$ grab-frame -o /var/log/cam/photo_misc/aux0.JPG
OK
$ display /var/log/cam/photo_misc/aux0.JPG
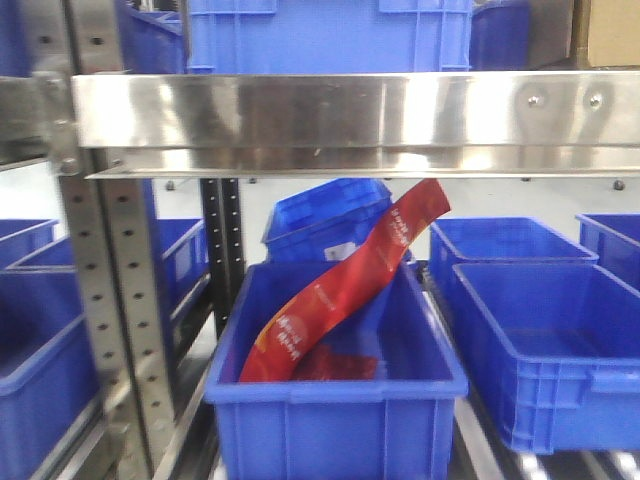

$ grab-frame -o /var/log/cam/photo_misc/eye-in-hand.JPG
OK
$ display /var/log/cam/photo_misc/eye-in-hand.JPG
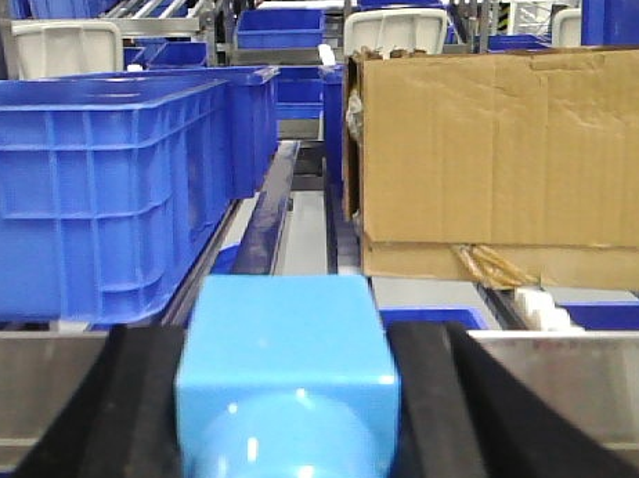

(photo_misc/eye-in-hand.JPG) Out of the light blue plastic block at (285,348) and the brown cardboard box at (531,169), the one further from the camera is the brown cardboard box.
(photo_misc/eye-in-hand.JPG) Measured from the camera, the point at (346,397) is 9.3 centimetres away.
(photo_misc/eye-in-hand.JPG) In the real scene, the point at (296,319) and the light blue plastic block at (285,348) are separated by 0.9 centimetres, point to point.
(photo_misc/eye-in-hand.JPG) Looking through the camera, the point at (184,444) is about 9.2 centimetres away.
